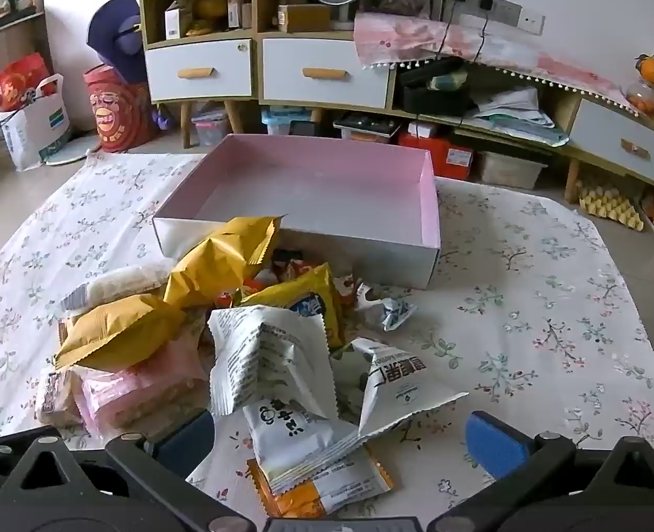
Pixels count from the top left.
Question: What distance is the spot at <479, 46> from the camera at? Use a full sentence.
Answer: The spot at <479, 46> sits 0.873 m from the camera.

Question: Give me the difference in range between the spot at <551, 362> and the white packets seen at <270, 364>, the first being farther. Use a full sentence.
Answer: From the viewpoint, the spot at <551, 362> is farther than the white packets seen at <270, 364> by approximately 0.073 m.

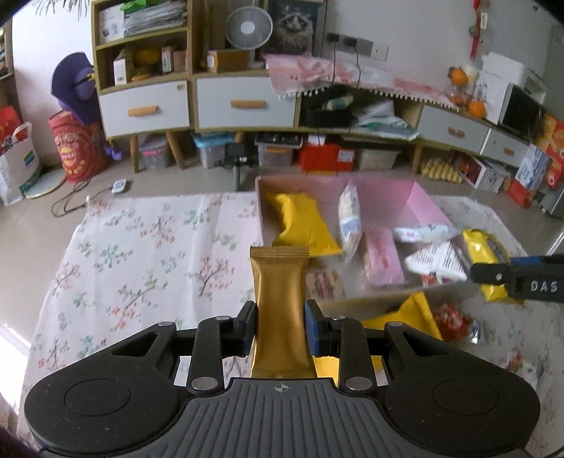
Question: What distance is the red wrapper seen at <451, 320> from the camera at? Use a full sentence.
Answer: The red wrapper seen at <451, 320> sits 0.216 m from the camera.

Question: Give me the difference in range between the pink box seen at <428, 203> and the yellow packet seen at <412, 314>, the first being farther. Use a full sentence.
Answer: From the viewpoint, the pink box seen at <428, 203> is farther than the yellow packet seen at <412, 314> by approximately 0.147 m.

